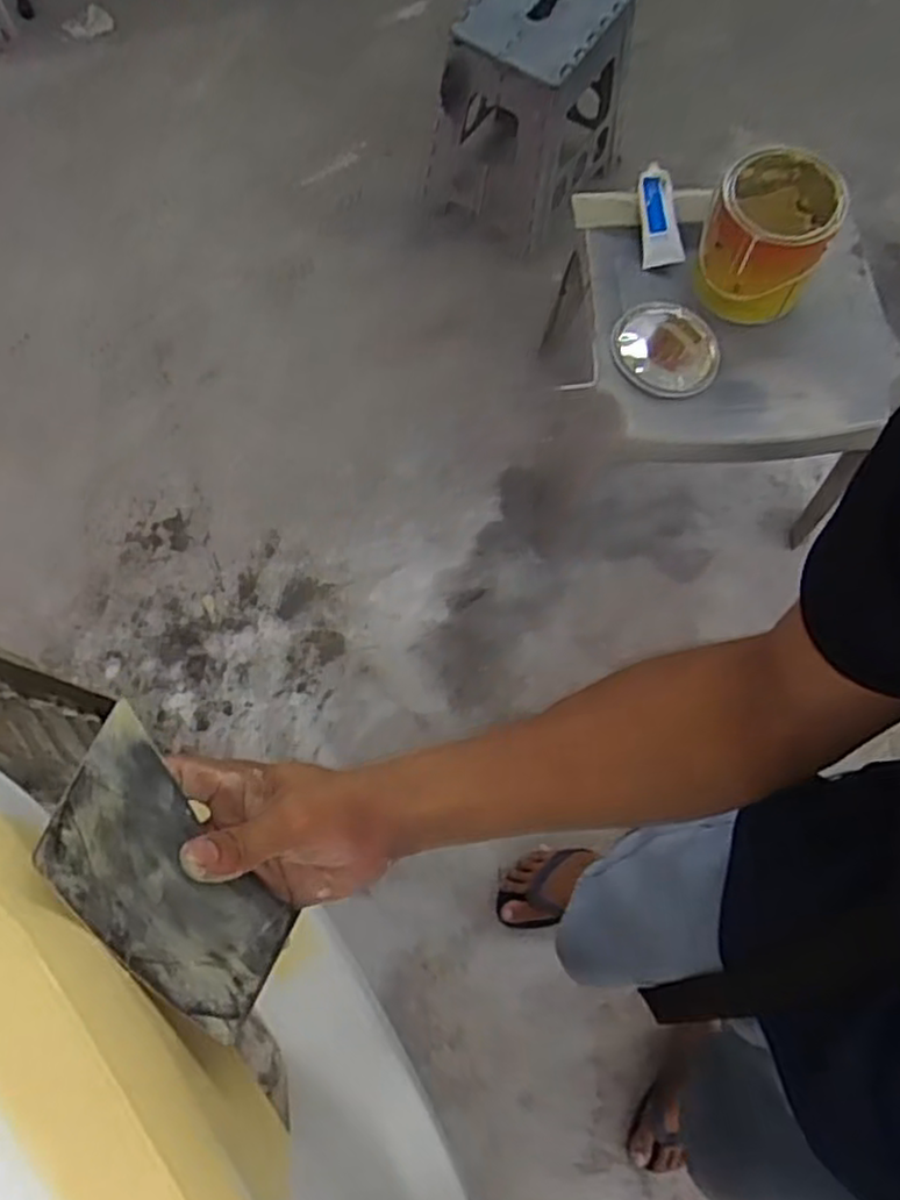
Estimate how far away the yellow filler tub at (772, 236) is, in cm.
111.3
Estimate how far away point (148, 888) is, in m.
0.360
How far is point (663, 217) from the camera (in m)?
1.160
